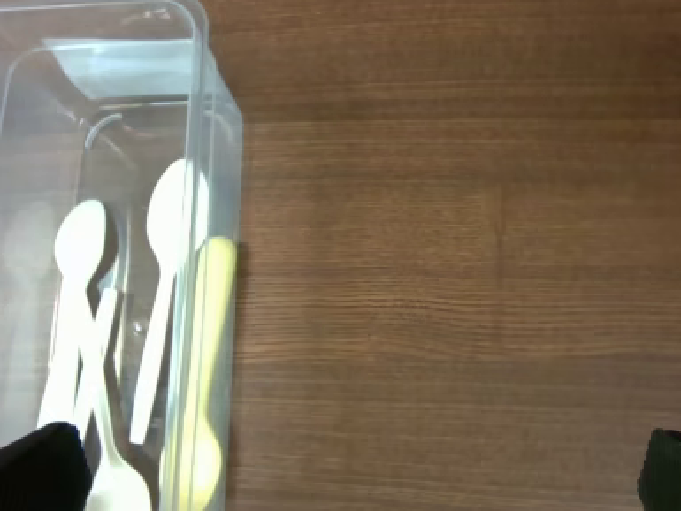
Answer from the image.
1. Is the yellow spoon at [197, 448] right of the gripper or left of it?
Left, judging by the image.
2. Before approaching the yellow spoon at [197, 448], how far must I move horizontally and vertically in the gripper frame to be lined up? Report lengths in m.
The in-plane displacement from the gripper axis to the yellow spoon at [197, 448] amounts to 0.092 m to the left and 0.162 m down.
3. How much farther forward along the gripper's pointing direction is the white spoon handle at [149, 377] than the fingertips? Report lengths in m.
Looks like 0.203 m.
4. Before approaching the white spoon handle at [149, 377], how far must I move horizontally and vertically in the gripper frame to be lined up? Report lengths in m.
It's 0.128 m to the left and 0.141 m down.
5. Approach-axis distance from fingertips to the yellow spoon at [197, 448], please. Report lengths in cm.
Still 16.7 cm.
